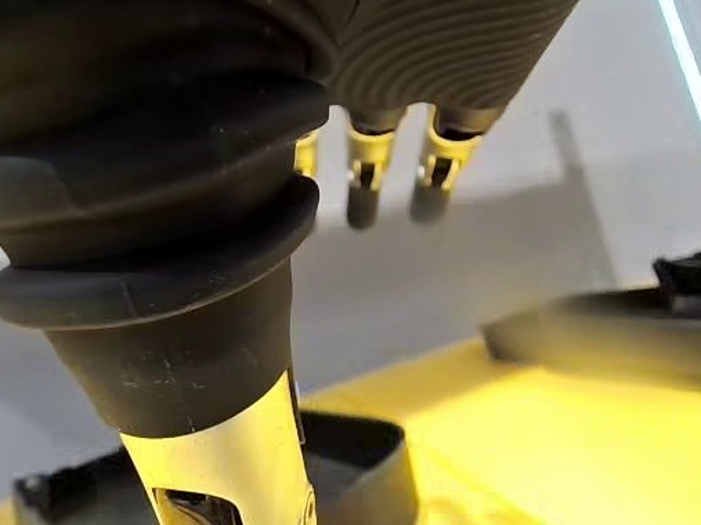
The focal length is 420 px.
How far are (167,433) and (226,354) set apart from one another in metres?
0.02

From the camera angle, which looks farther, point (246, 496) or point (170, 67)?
point (246, 496)

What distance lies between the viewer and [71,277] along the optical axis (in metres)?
0.06

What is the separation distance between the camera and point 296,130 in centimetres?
6.5

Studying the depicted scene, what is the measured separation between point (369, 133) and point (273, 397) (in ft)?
0.32

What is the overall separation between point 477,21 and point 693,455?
21.3 cm

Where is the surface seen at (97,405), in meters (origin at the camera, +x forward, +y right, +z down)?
(0.074, -0.048, 0.027)

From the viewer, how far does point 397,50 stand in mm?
84

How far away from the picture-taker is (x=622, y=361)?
24.8 cm

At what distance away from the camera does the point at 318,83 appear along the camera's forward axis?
0.07 meters

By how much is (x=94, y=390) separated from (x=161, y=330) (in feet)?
0.06

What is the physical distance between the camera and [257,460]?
85 millimetres

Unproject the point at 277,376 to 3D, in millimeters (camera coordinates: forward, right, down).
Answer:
(87, -16, 24)

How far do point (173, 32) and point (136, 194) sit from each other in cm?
2.1

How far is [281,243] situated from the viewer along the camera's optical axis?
67mm

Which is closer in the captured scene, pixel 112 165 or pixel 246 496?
pixel 112 165

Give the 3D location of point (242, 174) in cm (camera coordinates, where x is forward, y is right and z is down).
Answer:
(6.1, -1.6, -1.3)

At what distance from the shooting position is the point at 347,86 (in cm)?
10.0

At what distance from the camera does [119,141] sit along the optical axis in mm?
50

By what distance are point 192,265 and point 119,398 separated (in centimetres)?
3.3
